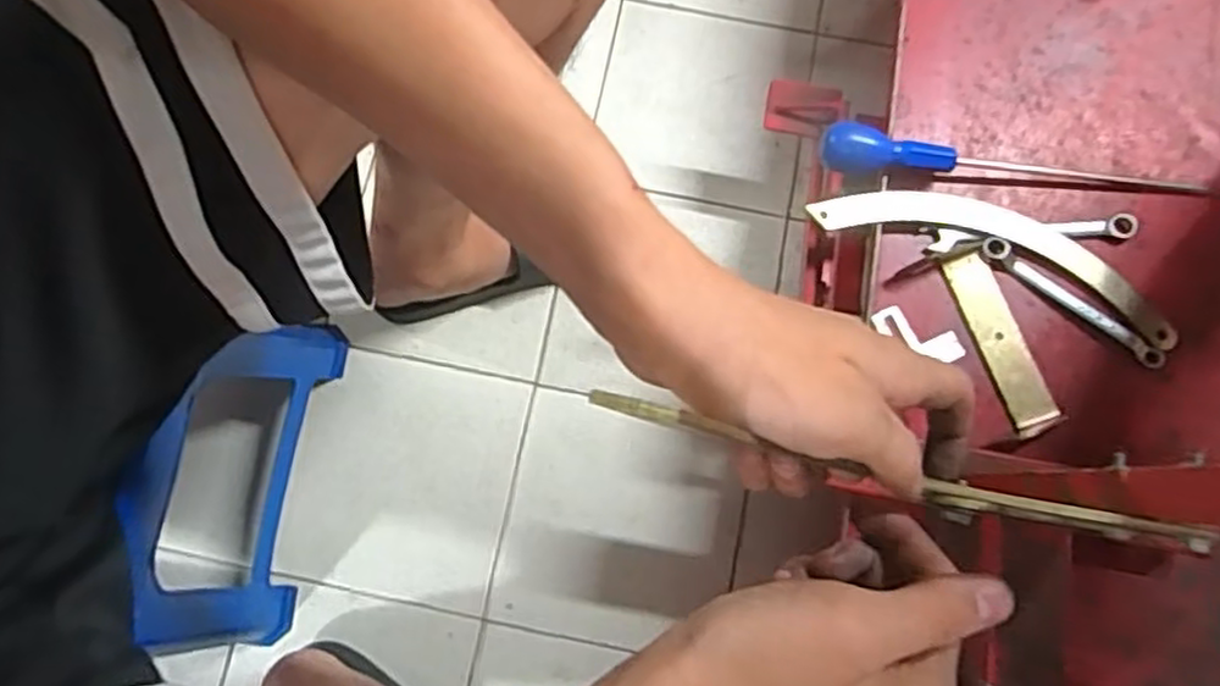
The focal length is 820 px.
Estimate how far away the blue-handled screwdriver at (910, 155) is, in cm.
58.0
